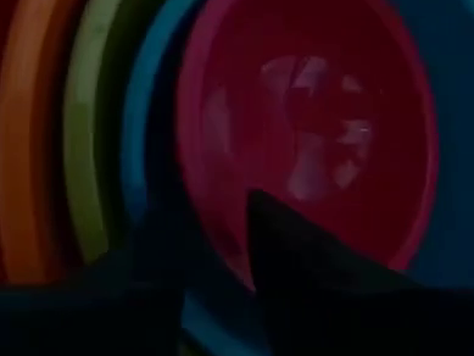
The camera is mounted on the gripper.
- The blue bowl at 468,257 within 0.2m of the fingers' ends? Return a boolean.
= true
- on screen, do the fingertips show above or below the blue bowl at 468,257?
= above
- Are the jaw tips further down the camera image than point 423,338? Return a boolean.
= false
